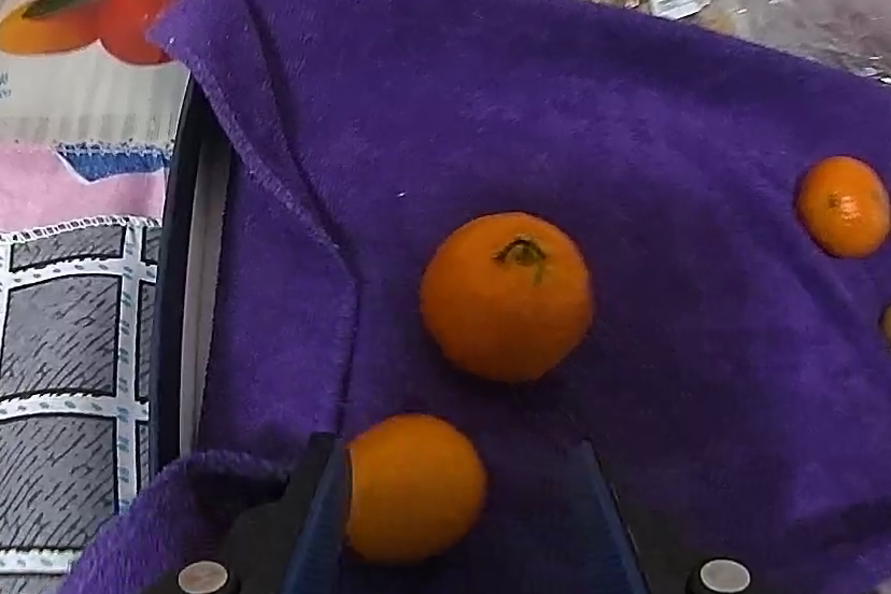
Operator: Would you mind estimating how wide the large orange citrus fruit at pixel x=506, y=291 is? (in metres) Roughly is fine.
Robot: About 0.04 metres across.
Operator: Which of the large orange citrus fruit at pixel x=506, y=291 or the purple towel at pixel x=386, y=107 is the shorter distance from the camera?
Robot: The large orange citrus fruit is the nearer one.
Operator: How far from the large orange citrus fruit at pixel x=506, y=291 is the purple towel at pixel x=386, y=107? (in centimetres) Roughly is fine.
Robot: About 9 centimetres, straight-line.
